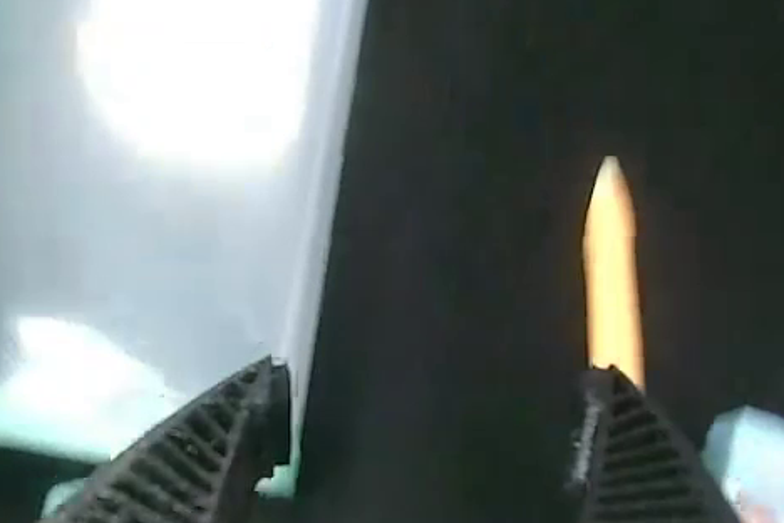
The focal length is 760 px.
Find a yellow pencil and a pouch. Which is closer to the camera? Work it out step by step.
Yellow pencil: at (612, 282), depth ≈ 18.0 cm
Pouch: at (136, 141), depth ≈ 20.5 cm
Compare the depths: 18.0 < 20.5
Closer to the camera: yellow pencil
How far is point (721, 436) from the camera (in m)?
0.169
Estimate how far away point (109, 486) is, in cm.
9.7
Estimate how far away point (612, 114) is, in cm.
19.9
